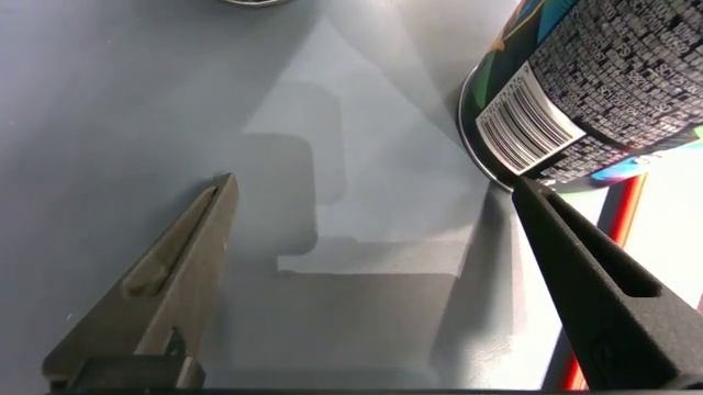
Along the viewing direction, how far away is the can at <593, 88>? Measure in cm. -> Around 9.1 centimetres
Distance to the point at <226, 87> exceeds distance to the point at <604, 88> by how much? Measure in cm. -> Around 5.3 centimetres
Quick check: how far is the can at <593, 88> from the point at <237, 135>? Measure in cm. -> Around 11.6 centimetres
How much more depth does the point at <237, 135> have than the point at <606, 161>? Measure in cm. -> Around 2.9 centimetres
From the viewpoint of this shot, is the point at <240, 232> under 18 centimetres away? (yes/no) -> Yes
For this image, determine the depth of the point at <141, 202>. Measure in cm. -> Around 12.9 centimetres
